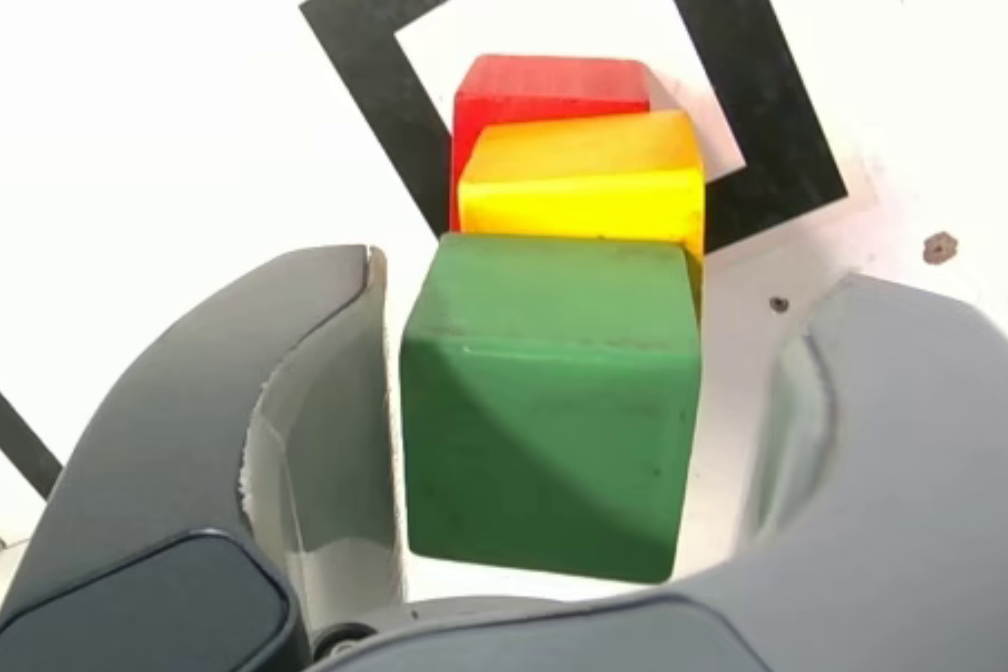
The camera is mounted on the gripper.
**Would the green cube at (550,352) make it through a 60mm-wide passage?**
yes

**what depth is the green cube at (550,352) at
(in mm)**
About 112mm from the camera.

